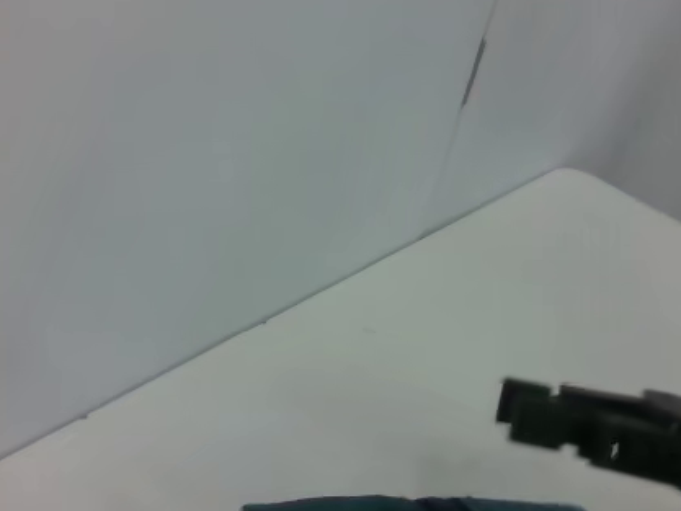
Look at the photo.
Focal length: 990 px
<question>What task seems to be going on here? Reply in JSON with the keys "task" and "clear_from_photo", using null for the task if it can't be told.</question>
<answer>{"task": null, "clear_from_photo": false}</answer>
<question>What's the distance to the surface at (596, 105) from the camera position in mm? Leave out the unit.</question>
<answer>802</answer>
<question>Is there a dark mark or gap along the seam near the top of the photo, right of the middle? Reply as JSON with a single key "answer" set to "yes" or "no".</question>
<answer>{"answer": "yes"}</answer>
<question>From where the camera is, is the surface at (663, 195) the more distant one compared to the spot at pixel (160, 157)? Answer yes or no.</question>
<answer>Yes</answer>
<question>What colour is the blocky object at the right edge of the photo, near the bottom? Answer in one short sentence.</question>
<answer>It is black.</answer>
